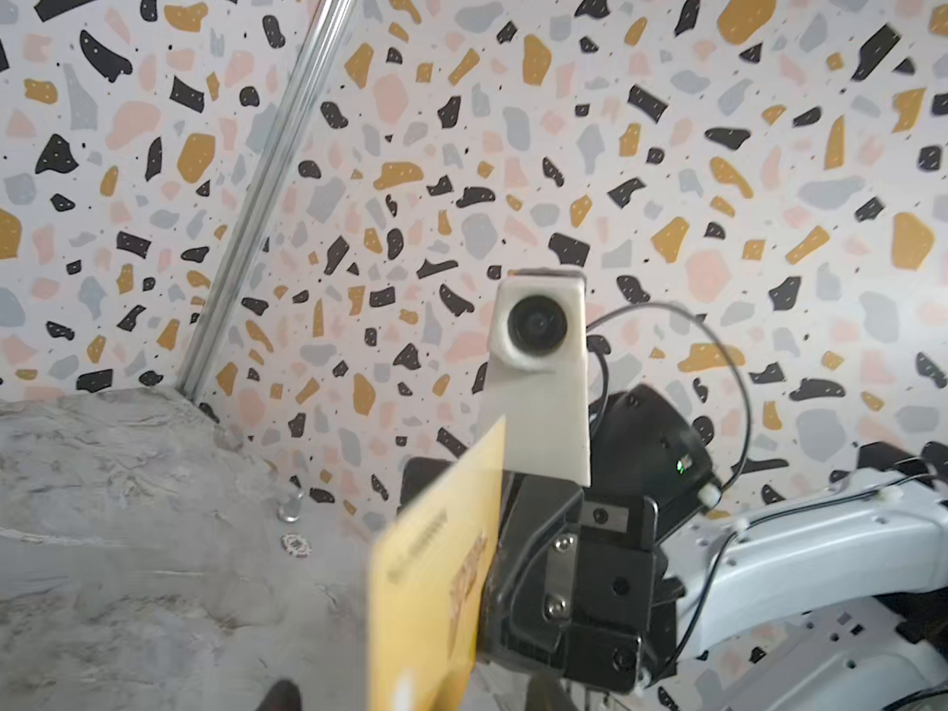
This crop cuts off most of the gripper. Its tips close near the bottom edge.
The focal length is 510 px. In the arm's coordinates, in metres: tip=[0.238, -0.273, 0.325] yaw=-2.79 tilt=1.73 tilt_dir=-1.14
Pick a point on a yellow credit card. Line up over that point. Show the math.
Yellow credit card: pixel (434, 550)
Where the gripper would land: (413, 702)
Gap right in the image: about -0.009 m (measured parallel to the ground, though from here the point appears right of the landing spot)
Gap up in the image: about 0.001 m
Image right, in the arm's axes = (cos(yaw), sin(yaw)) = (cos(-2.79), sin(-2.79)) = (-0.939, -0.344)
Image up, in the arm's axes = (-sin(yaw), cos(yaw)) = (0.344, -0.939)
Move = gap right * image right + gap up * image up = -0.009 * (-0.939, -0.344) + 0.001 * (0.344, -0.939) = (0.009, 0.002) m
Goal = tip + move = (0.238, -0.273) + (0.009, 0.002) = (0.247, -0.271) m
Distance to move = sqrt(0.009^2 + 0.002^2) = 0.009 m
Lined up to begin with (within 0.02 m)? 0.009 < 0.02, so yes
